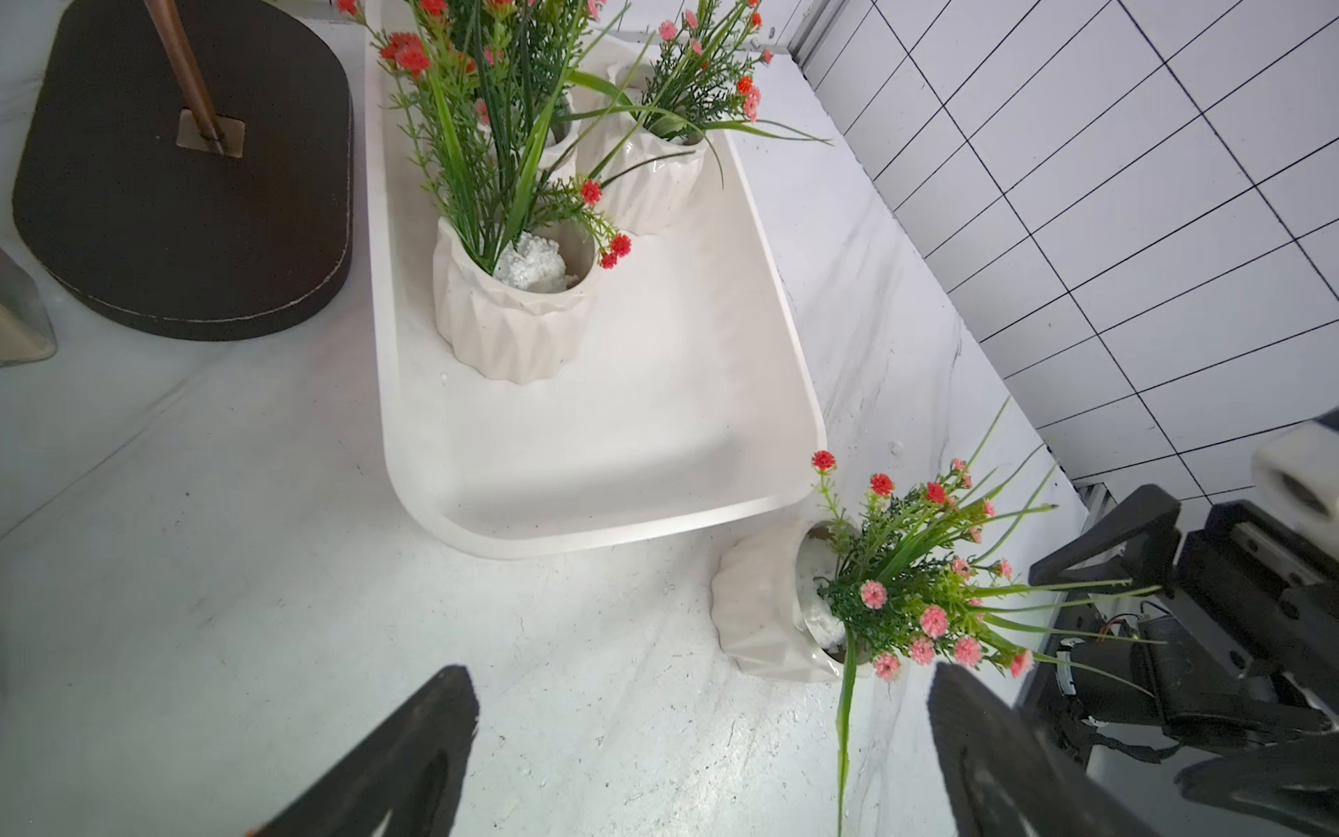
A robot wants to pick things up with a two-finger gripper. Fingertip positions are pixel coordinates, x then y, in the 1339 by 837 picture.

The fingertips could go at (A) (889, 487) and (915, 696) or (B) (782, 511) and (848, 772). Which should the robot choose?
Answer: A

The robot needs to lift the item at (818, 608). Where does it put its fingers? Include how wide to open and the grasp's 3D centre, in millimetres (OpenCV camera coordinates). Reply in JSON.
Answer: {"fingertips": [[891, 483], [942, 696]], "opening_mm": 90, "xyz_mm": [107, 72, 223]}

